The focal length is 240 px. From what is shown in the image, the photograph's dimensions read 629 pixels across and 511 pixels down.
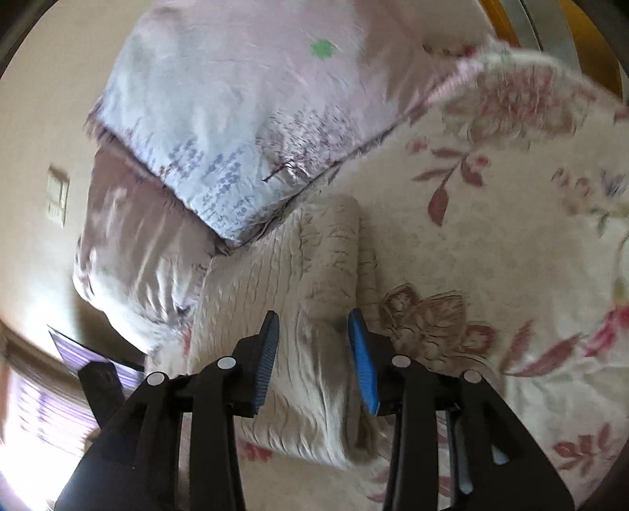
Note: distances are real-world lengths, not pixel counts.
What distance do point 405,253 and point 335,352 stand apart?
97 millimetres

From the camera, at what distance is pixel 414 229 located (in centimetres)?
18.3

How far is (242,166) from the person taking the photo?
0.912ft

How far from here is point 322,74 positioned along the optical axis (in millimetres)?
198

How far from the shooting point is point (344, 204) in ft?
0.717

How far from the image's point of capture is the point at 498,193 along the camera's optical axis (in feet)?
0.453

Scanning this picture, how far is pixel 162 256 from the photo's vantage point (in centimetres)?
36.5

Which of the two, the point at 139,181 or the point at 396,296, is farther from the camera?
the point at 139,181

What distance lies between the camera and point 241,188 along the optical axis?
30.4cm

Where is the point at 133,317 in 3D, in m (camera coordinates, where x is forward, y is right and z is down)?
(0.419, -0.406, 0.138)

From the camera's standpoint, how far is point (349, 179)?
27.4cm

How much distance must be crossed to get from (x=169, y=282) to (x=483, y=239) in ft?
1.489

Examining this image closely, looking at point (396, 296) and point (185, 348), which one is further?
point (185, 348)

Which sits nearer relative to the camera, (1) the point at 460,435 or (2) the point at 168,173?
(1) the point at 460,435

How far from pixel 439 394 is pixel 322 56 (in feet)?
0.915

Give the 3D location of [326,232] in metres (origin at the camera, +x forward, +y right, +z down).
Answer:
(0.200, 0.010, -0.019)

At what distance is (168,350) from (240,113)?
56.3 cm

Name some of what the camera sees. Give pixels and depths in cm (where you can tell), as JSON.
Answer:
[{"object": "bedspread", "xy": [491, 243], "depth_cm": 13.0}, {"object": "sweater", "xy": [283, 282]}]
